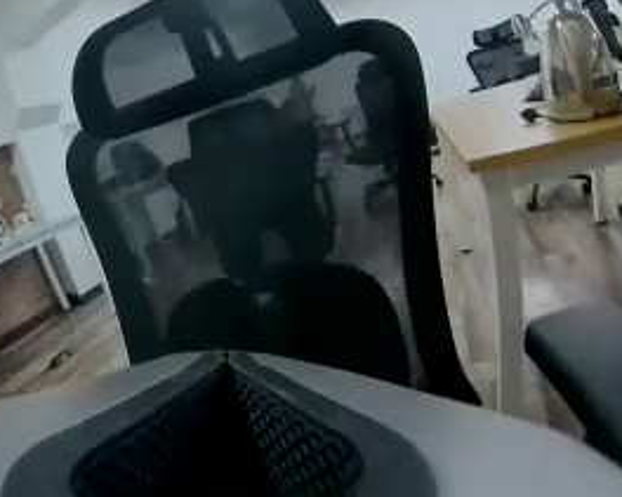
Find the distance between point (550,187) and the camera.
216.9 cm.
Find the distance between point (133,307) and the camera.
47.0 cm.
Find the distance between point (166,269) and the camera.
45.8 cm.
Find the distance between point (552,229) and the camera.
173.5 cm.
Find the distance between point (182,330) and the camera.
46.6 cm.
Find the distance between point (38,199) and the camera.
220.8 cm.
